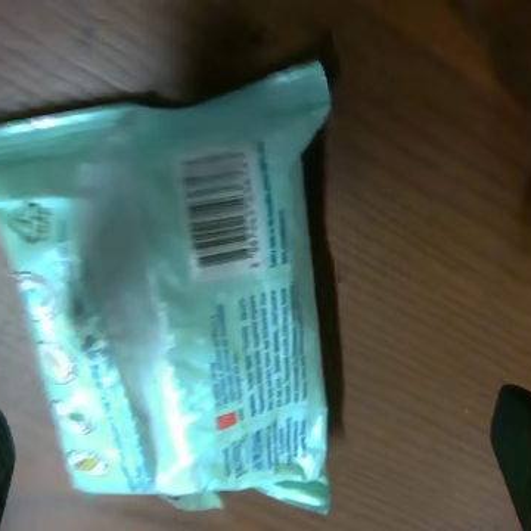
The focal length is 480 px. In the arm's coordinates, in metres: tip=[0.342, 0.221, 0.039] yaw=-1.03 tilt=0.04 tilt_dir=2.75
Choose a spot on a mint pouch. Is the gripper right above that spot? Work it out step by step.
Mint pouch: pixel (143, 201)
Where the gripper would land: (242, 359)
Offset right in the picture ≈ -0.021 m
Offset up in the picture ≈ 0.042 m
Picture right, in the arm's axes = (cos(yaw), sin(yaw)) = (cos(-1.03), sin(-1.03)) = (0.515, -0.857)
Picture up, in the arm's axes = (-sin(yaw), cos(yaw)) = (0.857, 0.515)
Move = offset right · picture right + offset up · picture up = -0.021 · (0.515, -0.857) + 0.042 · (0.857, 0.515) = (0.025, 0.040) m
New position = tip + move = (0.342, 0.221) + (0.025, 0.040) = (0.367, 0.261) m
Distance to move = √(0.025² + 0.040²) = 0.047 m
Lined up (within 0.02 m)? 0.047 ≥ 0.02, so no
